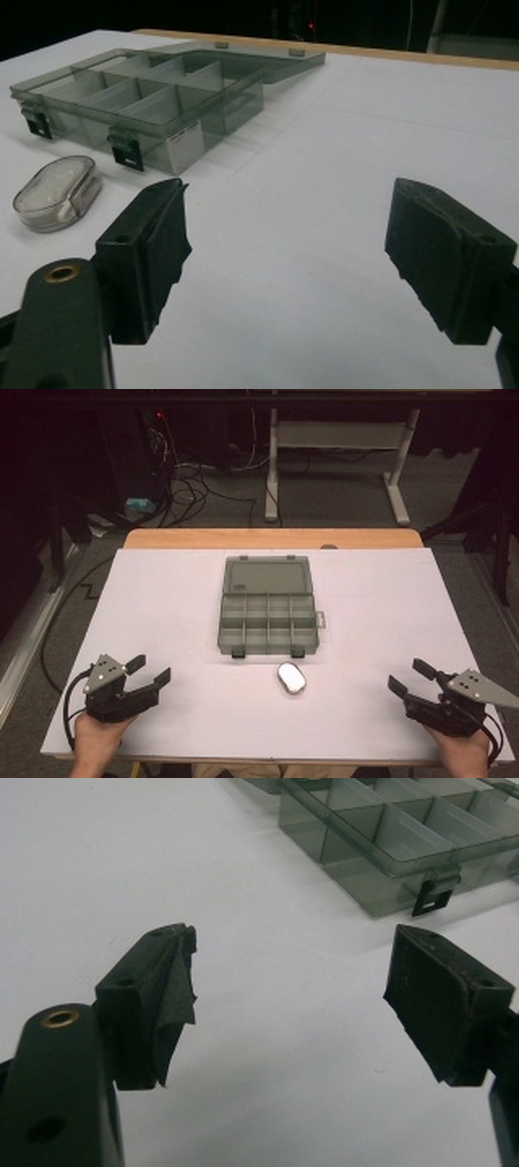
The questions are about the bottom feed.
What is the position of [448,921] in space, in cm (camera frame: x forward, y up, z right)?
(22.4, 3.3, 12.3)

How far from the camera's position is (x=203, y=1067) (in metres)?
0.145

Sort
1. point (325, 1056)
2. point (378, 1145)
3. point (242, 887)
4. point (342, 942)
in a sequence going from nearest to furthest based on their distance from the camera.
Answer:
point (378, 1145) → point (325, 1056) → point (342, 942) → point (242, 887)

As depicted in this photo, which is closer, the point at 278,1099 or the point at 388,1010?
the point at 278,1099

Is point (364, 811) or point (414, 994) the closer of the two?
point (414, 994)

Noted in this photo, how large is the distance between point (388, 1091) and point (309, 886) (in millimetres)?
142

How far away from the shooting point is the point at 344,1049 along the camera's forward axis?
0.156 m

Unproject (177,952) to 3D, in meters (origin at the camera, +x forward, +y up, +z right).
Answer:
(0.099, 0.006, -0.023)

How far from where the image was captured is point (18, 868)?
0.722 feet

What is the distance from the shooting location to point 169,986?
0.093 metres

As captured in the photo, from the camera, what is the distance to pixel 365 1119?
137 millimetres

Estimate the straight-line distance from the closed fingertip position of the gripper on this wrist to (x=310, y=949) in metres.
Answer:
0.091

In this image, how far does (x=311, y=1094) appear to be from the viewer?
142 mm

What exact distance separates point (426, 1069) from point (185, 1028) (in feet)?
0.354

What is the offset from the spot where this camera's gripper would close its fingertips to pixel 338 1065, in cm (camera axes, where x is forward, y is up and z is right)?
(4.3, -4.5, 2.5)

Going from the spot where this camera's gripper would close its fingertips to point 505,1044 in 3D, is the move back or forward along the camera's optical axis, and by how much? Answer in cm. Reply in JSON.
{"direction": "back", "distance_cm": 3.5}

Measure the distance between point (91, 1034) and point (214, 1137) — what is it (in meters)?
0.079

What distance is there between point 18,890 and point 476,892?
0.983ft

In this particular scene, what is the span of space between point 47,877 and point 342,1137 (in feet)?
0.710

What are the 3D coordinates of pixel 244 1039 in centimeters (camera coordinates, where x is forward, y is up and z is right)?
(15.5, -3.0, -0.6)

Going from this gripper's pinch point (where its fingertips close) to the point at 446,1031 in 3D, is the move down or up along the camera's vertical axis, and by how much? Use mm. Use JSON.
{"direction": "down", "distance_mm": 19}

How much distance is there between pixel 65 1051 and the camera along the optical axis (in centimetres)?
6.4

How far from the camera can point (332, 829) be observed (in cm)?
21.9

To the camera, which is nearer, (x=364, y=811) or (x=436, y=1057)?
(x=436, y=1057)

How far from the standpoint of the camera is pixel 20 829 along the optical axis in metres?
0.248

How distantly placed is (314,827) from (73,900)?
15.9 centimetres

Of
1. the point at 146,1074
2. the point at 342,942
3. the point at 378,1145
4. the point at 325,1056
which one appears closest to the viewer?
the point at 146,1074
